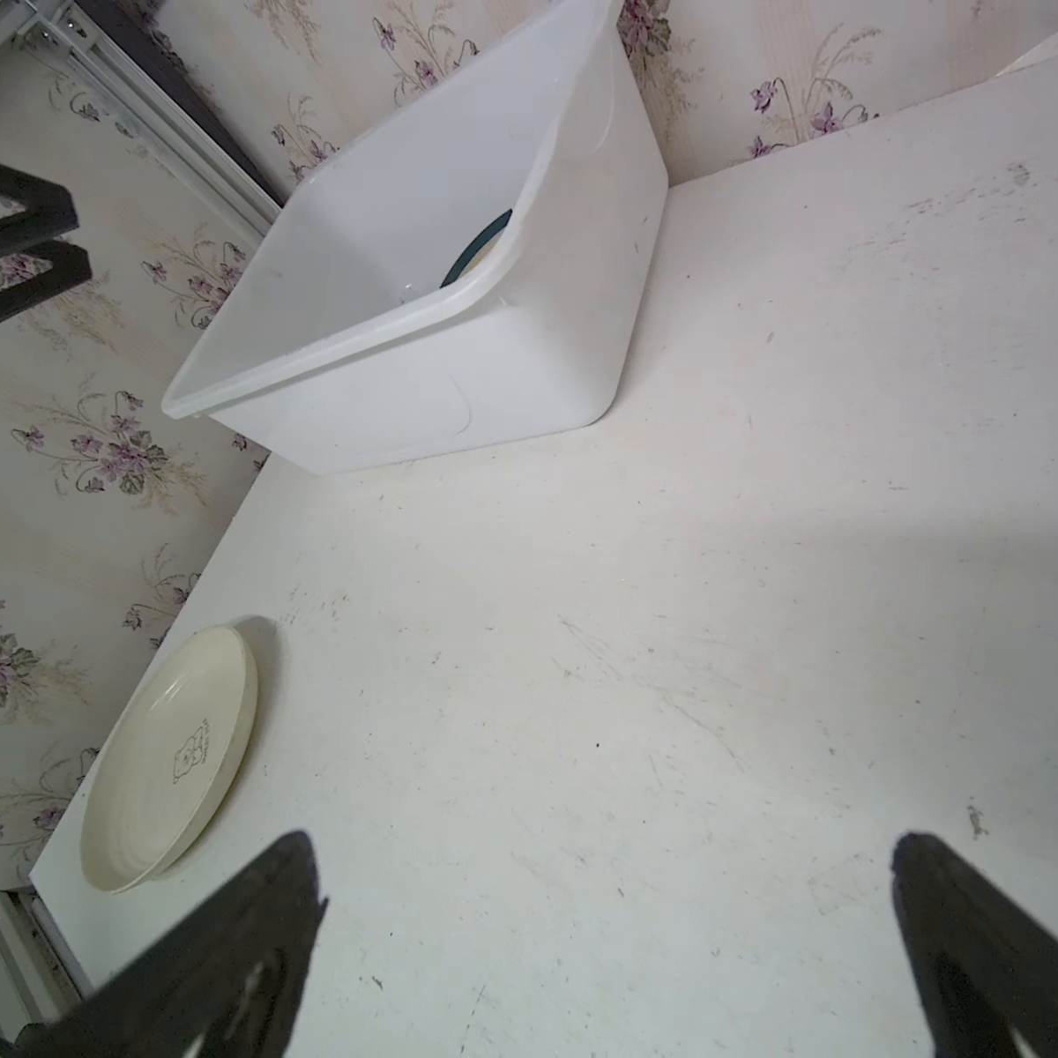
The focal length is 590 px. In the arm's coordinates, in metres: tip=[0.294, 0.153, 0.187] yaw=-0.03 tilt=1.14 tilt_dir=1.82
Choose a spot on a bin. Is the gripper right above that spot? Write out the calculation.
Bin: pixel (404, 385)
Spot straight below the gripper: (845, 925)
Offset right in the image ≈ -0.212 m
Offset up in the image ≈ 0.298 m
Image right, in the arm's axes = (cos(yaw), sin(yaw)) = (cos(-0.03), sin(-0.03)) = (1.000, -0.030)
Image up, in the arm's axes = (-sin(yaw), cos(yaw)) = (0.030, 1.000)
Move = offset right * image right + offset up * image up = -0.212 * (1.000, -0.030) + 0.298 * (0.030, 1.000) = (-0.203, 0.304) m
Target = tip + move = (0.294, 0.153) + (-0.203, 0.304) = (0.091, 0.457) m
Distance to move = sqrt((-0.203)^2 + 0.304^2) = 0.366 m
Lined up (within 0.02 m)? 0.366 >= 0.02, so no
